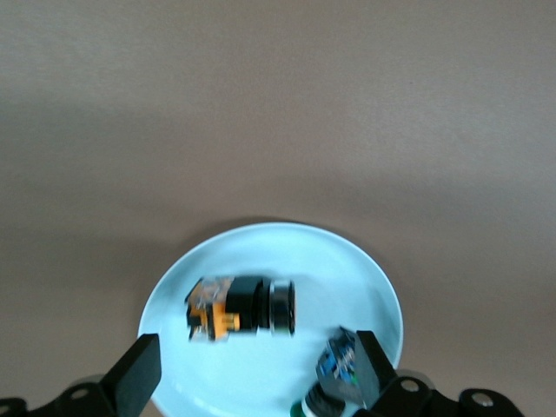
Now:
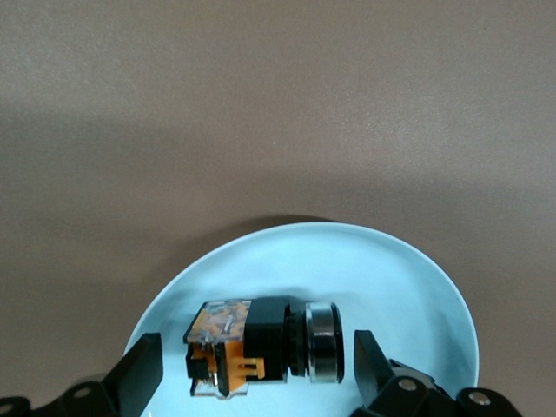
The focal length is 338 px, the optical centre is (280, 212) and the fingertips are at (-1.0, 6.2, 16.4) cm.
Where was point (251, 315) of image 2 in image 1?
[232, 287]
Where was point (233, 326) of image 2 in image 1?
[219, 294]
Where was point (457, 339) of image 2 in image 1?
[389, 313]
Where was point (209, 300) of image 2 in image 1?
[205, 275]
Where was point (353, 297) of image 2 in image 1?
[310, 277]
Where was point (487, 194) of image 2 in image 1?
[414, 195]
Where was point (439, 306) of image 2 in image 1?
[375, 287]
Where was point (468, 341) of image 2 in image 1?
[396, 314]
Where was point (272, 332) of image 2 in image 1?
[245, 299]
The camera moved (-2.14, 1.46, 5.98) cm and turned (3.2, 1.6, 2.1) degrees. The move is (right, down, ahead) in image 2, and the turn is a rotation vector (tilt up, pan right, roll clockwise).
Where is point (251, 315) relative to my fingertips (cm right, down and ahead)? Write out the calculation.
In image 1: (232, 287)
Lens distortion: small
With the camera's turn undone = (232, 287) rotated by (-3.2, -1.6, -2.1) degrees = (225, 309)
Disparity in x = 225 - 251 = -26 px
Pixels from centre = 225 - 280 = -55 px
Depth = (focal length × move right - pixels from centre × move ahead) / disparity = (338 × (-2.14) - (-55) × 5.98) / (-26) = (-723.32 - (-328.9)) / (-26) = -394.42 / (-26) = 15.2 cm
Right of the camera = (x - centre x) × depth / focal length = (251 - 280) × 15.2 / 338 = -1.3 cm
Down from the camera = (y - centre y) × depth / focal length = (315 - 212) × 15.2 / 338 = 4.6 cm
From the fingertips = (right, down, depth) - fingertips = (-1.3, 4.6, 15.2) - (-1.0, 6.2, 16.4) = (-0.3, -1.6, -1.2) cm
Between the fingers? maybe
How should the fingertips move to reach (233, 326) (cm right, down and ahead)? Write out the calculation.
In image 1: (219, 294)
Lens distortion: small
With the camera's turn undone = (219, 294) rotated by (-3.2, -1.6, -2.1) degrees = (212, 317)
Disparity in x = 212 - 233 = -21 px
Pixels from centre = 212 - 280 = -68 px
Depth = (focal length × move right - pixels from centre × move ahead) / disparity = (338 × (-2.14) - (-68) × 5.98) / (-21) = (-723.32 - (-406.64)) / (-21) = -316.68 / (-21) = 15.1 cm
Right of the camera = (x - centre x) × depth / focal length = (233 - 280) × 15.1 / 338 = -2.1 cm
Down from the camera = (y - centre y) × depth / focal length = (326 - 212) × 15.1 / 338 = 5.1 cm
From the fingertips = (right, down, depth) - fingertips = (-2.1, 5.1, 15.1) - (-1.0, 6.2, 16.4) = (-1.1, -1.1, -1.3) cm
Between the fingers? maybe
